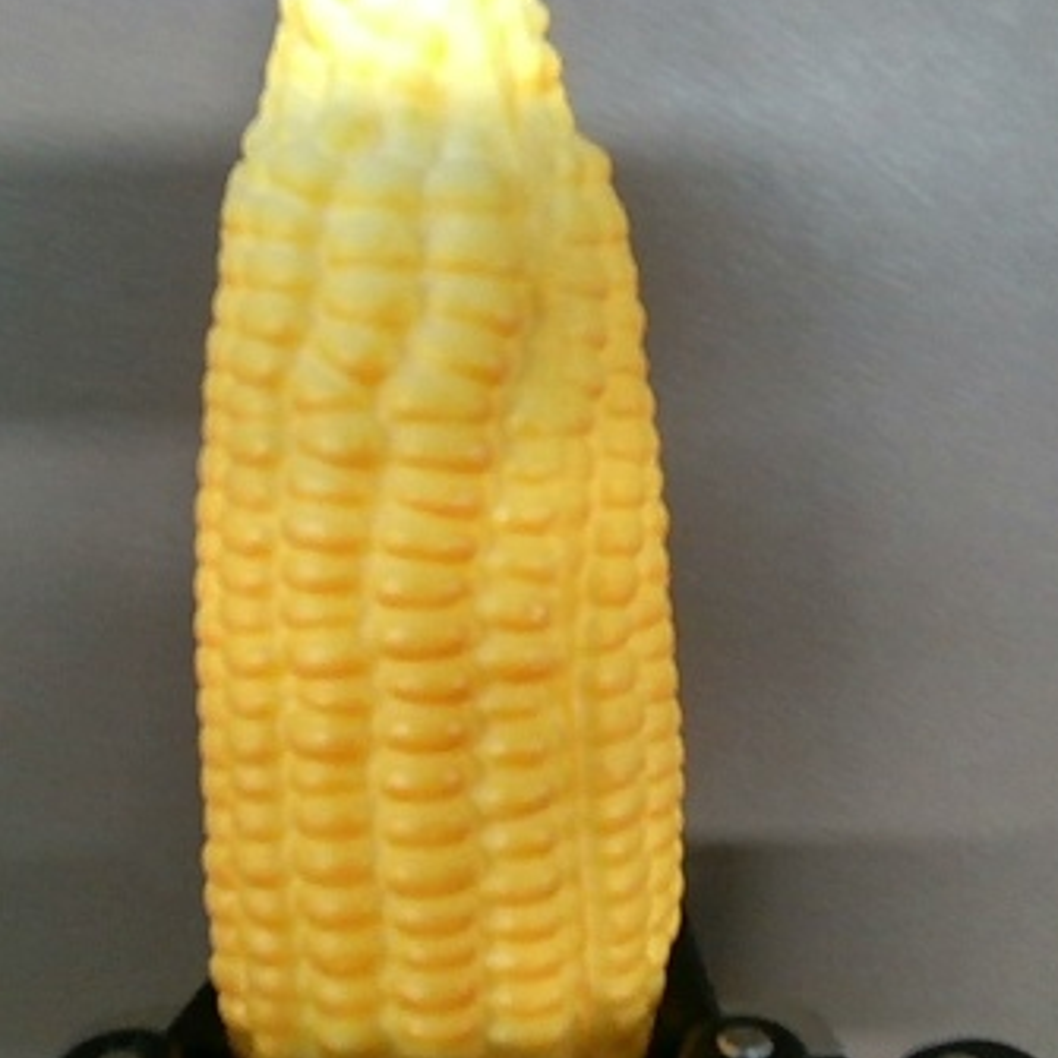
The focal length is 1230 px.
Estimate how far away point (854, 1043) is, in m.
0.160
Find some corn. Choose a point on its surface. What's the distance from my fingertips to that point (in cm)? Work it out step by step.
Where the fingertips would meet: at (476, 936), depth ≈ 16.4 cm
Corn: at (440, 740), depth ≈ 10.6 cm
Ahead = object depth - fingertip depth = 10.6 - 16.4 = -5.8 cm
Right of the fingertips ≈ 0.1 cm
Down from the fingertips ≈ -3.8 cm
Total distance = √(ahead² + right² + down²) = √((-5.8)² + 0.1² + (-3.8)²) = 6.9 cm
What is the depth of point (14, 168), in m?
0.135
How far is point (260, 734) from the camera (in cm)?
10.8
